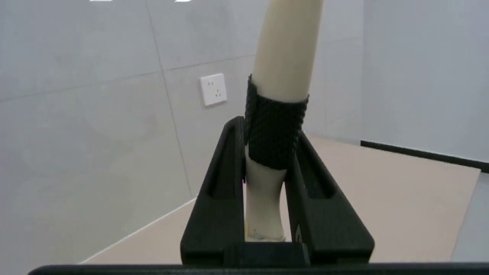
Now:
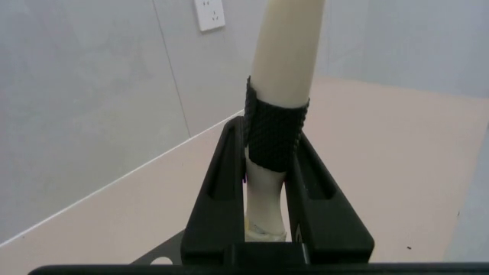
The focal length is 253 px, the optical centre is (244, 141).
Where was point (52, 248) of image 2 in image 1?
out of view
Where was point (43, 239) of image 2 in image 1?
out of view
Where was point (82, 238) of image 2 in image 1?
out of view
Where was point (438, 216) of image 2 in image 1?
out of view
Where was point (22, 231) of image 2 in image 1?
out of view
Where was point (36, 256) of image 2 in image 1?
out of view
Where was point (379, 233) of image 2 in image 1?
out of view
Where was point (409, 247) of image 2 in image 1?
out of view
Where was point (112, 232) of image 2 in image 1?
out of view
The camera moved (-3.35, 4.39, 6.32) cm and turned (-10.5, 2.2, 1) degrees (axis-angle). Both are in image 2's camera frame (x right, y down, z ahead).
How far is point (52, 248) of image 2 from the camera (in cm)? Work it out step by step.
In image 1: out of view, so can't triangulate
Estimated depth ≈ 48.1 cm
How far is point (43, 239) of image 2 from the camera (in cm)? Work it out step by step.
In image 1: out of view, so can't triangulate
Estimated depth ≈ 50.7 cm
